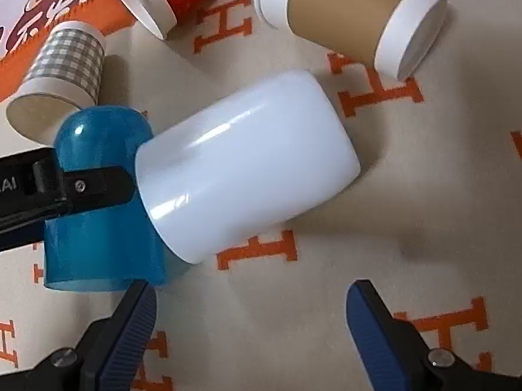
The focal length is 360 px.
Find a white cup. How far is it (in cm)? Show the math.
Position in the image: (267, 153)
Endpoints: (148, 213), (338, 117)
Apparent span = √((338 - 148)² + (213 - 117)²) = 213 px
Real span ≈ 9.1 cm
Depth = focal length · real span / apparent span = 360 · 9.1 / 213 = 15.4 cm
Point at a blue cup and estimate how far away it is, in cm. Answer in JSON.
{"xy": [103, 249], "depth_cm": 16.9}
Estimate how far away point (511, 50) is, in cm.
16.0
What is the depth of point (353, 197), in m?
0.179
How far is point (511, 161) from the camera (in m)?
0.150
